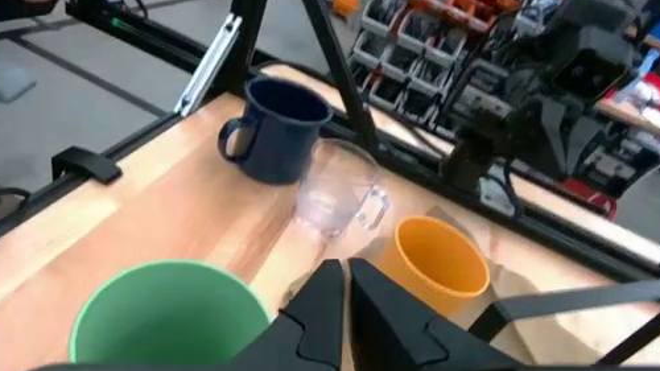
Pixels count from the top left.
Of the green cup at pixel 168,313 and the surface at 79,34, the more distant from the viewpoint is the surface at 79,34.
